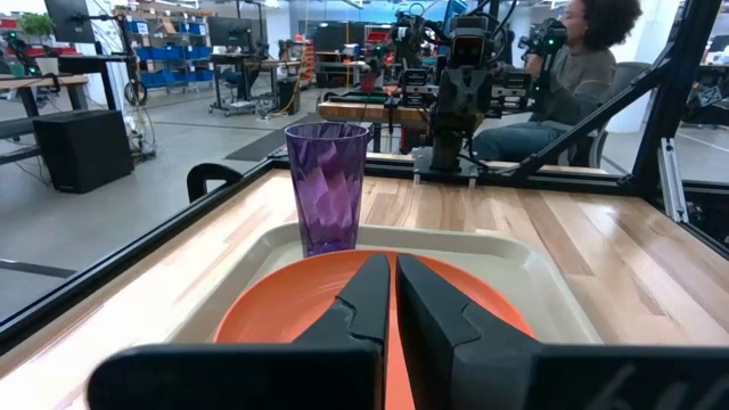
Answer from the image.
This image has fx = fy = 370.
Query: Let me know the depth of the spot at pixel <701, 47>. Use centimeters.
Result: About 57.6 cm from the camera.
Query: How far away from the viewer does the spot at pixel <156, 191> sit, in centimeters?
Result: I'd estimate 281.7 cm.
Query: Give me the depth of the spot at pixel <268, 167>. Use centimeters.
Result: 76.2 cm.
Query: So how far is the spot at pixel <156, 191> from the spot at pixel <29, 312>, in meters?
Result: roughly 2.825 m
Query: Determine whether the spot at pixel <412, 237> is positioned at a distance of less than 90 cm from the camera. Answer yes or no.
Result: yes
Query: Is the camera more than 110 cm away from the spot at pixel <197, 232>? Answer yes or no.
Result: no
